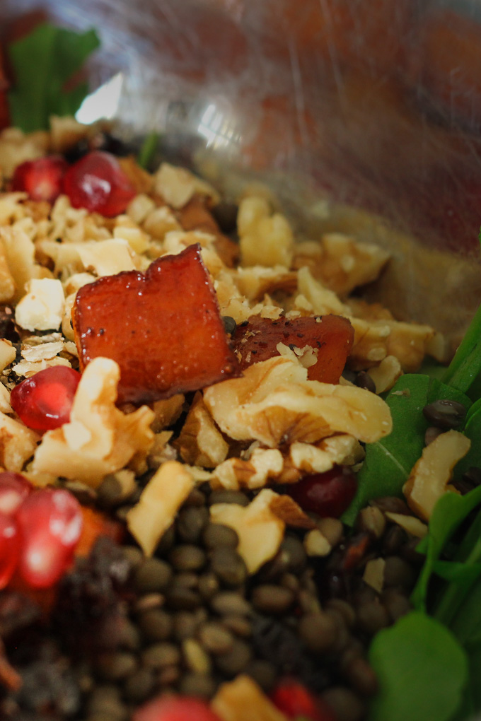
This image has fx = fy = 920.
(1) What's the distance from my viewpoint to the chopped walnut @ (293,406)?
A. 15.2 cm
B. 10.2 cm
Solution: B.
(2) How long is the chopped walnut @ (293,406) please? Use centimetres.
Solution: 2.1 cm
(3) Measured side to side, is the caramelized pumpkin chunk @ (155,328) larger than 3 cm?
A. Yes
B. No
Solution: B.
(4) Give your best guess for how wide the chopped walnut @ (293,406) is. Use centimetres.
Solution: 0.9 cm
